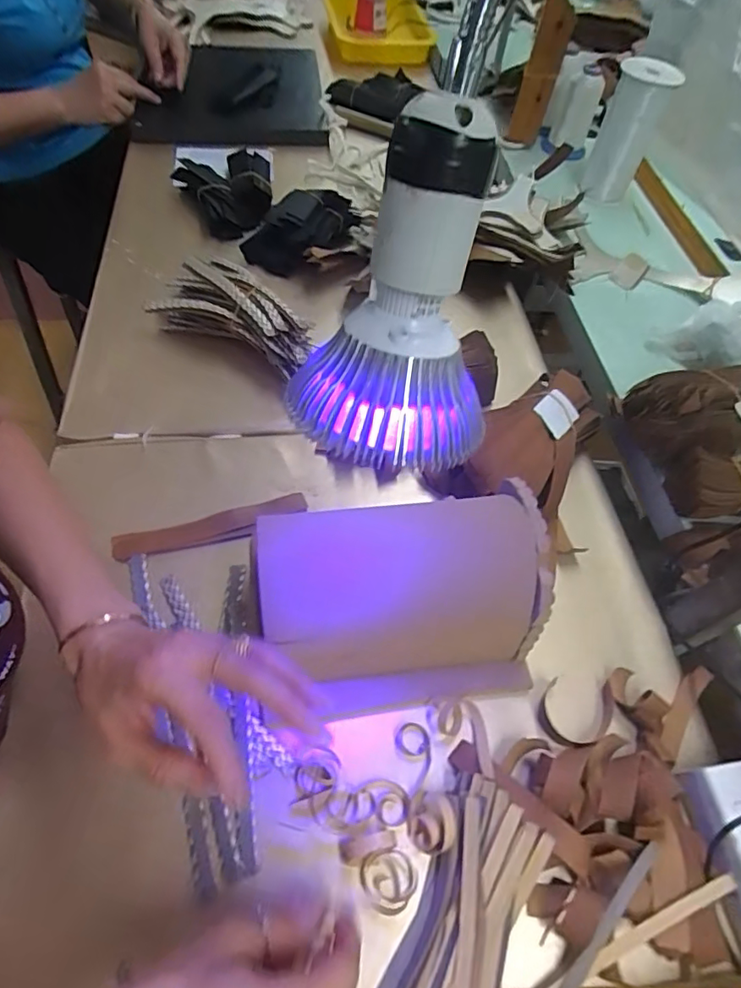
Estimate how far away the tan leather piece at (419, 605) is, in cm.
40.2
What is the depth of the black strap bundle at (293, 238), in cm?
70.4
